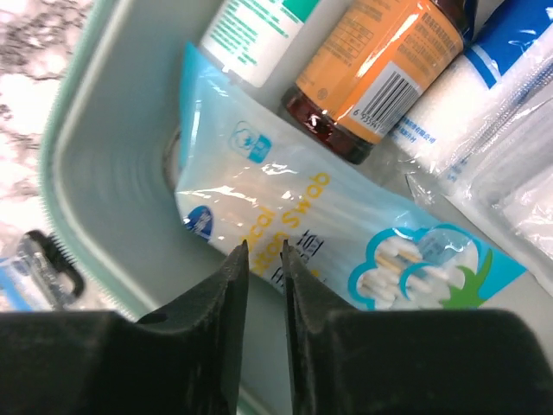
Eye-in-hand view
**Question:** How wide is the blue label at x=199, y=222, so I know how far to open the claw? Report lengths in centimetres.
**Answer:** 1.2 cm

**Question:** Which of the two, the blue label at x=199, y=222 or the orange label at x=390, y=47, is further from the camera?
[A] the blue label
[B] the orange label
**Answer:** A

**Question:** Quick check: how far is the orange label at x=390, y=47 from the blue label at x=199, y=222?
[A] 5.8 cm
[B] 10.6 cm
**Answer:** B

